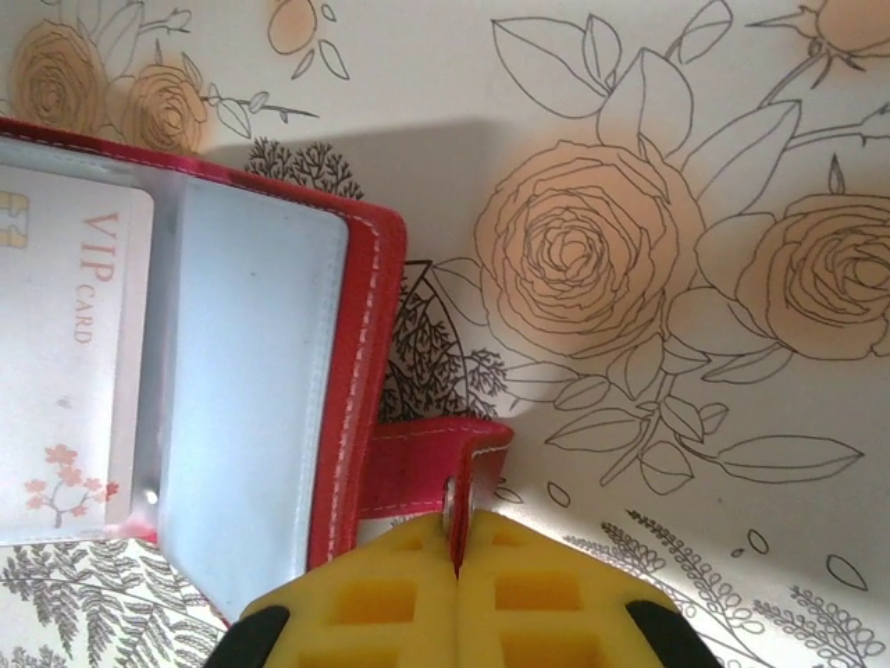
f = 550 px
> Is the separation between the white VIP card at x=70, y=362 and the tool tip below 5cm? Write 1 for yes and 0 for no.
0
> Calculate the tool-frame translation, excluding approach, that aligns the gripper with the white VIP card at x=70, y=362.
7.7cm left / 2.1cm up
